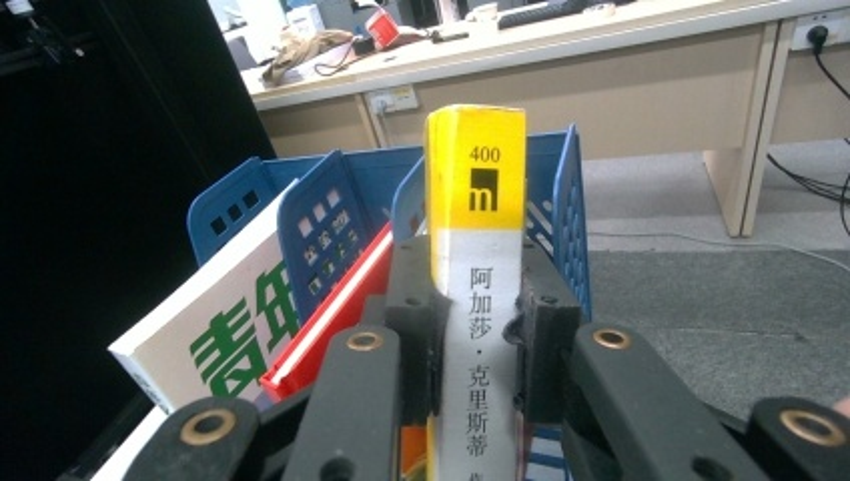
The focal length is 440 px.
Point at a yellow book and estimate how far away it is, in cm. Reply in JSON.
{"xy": [474, 133], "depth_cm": 8.2}
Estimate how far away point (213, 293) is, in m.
0.228
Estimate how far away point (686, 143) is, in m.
1.320
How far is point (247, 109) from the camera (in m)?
1.265
